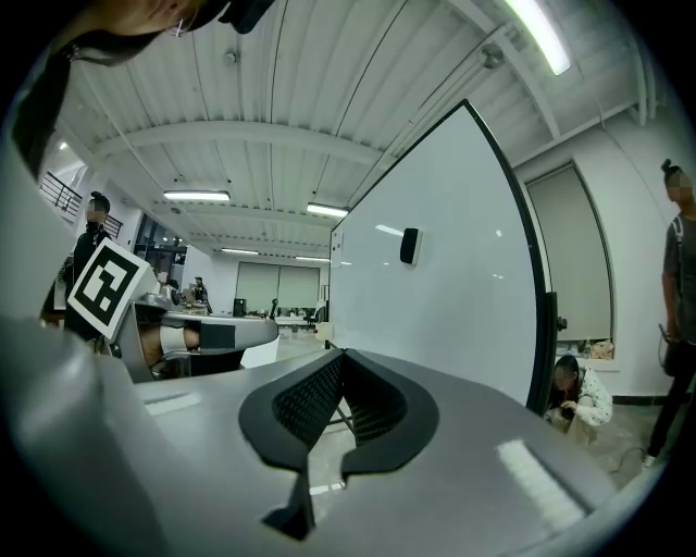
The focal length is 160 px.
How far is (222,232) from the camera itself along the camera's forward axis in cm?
320.8

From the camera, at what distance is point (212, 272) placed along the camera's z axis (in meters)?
3.38

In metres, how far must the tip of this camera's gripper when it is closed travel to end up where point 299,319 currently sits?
4.00

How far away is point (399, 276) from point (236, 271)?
4.30 m

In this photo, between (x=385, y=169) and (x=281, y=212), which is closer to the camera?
(x=385, y=169)

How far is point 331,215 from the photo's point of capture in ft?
9.61

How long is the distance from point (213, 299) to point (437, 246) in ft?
15.78

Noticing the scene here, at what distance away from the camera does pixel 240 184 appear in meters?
1.91

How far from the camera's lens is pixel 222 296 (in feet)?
11.56

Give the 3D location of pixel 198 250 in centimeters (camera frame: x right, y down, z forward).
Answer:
(-373.7, -59.2, 319.8)

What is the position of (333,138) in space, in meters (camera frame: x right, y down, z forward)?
(-0.155, -1.332, 1.331)

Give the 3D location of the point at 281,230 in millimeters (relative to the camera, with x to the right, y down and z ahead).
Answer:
(-1451, -950, 3282)

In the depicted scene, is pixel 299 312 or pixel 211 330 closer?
pixel 211 330

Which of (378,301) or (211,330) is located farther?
(378,301)

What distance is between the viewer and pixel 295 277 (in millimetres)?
3695

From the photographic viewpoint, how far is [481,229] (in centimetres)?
28.2

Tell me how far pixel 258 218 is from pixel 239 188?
2.200 feet

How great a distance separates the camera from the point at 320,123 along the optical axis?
120.4cm

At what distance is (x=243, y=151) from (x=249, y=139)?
428mm

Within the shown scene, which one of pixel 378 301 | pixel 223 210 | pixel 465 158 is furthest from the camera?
pixel 223 210

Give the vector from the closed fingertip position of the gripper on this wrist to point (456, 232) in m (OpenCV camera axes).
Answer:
(0.258, -0.152, 0.232)

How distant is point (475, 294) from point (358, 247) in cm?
57.8

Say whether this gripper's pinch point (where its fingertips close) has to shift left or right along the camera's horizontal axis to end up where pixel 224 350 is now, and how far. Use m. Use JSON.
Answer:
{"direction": "left", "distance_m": 0.090}

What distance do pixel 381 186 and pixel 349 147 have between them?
3.873 feet

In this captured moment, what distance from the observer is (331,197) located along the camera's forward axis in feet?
7.85

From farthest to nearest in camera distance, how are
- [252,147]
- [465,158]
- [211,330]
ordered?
1. [252,147]
2. [465,158]
3. [211,330]

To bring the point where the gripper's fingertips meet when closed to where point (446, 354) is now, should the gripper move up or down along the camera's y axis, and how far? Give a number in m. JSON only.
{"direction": "down", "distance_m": 0.134}
